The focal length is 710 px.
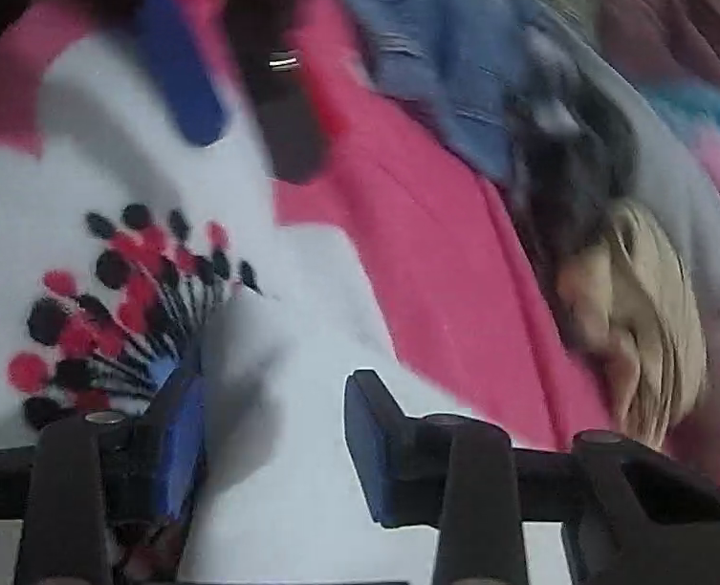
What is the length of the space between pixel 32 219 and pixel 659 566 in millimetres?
163

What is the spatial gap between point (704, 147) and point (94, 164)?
2.279ft

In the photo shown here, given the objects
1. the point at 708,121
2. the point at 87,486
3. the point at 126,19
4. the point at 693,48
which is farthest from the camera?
the point at 693,48

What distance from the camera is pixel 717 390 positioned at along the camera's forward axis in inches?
25.84

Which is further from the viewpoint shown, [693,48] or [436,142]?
[693,48]

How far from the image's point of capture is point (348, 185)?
297 mm

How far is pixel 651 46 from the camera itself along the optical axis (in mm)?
940

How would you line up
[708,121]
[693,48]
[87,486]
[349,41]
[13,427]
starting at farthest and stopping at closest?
[693,48] → [708,121] → [349,41] → [13,427] → [87,486]

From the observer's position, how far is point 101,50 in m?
0.211

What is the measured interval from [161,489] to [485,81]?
450 millimetres

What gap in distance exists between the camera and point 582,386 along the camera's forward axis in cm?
48.1

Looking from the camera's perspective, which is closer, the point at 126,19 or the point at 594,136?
the point at 126,19

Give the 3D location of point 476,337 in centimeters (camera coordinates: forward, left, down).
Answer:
(35.7, -5.9, 2.3)

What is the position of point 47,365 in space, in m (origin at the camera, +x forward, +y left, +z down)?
(0.158, 0.073, 0.018)

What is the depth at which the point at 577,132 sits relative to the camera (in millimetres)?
533

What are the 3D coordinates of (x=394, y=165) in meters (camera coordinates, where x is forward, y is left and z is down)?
(0.360, -0.018, -0.064)

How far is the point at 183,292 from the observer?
202 mm

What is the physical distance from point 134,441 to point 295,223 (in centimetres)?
17.6

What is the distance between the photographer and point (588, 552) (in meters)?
0.079

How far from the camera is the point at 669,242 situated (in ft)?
1.849

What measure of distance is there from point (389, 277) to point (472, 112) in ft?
0.721

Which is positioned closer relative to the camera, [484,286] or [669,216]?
[484,286]

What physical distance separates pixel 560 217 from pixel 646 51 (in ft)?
1.880
